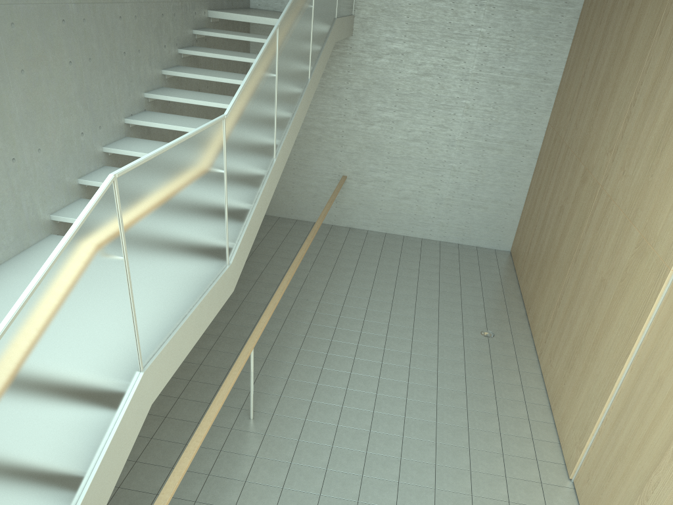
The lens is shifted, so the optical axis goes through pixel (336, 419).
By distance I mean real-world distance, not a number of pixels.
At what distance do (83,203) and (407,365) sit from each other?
3642 millimetres

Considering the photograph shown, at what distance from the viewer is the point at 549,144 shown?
821cm

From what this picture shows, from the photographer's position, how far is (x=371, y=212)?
9771mm

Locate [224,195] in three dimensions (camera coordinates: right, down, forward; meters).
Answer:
(-0.78, -1.56, 3.88)

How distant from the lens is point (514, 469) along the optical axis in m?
5.20

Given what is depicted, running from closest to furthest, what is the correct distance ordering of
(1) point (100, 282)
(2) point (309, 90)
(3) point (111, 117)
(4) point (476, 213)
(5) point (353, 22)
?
(1) point (100, 282) → (3) point (111, 117) → (2) point (309, 90) → (5) point (353, 22) → (4) point (476, 213)

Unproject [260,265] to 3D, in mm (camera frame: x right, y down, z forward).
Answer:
(-1130, -2297, 8310)

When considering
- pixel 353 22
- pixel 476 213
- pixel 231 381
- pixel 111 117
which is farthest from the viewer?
pixel 476 213

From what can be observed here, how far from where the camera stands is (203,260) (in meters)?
3.68

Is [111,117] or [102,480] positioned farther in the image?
[111,117]

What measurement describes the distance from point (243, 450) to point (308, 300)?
125 inches

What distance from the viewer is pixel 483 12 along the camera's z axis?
7.88 m

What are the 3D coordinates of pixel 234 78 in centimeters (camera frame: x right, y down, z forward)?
(-108, -361, 592)

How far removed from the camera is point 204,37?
6.85 meters

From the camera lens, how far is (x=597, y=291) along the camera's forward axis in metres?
5.27

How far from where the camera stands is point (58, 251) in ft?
6.90

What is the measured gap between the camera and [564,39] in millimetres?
7921

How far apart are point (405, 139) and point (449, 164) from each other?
0.83m

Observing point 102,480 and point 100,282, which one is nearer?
point 100,282

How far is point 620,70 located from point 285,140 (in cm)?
351

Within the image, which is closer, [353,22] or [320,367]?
[320,367]

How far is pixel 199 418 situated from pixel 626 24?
591 centimetres

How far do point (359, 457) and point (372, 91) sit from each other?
21.3 ft
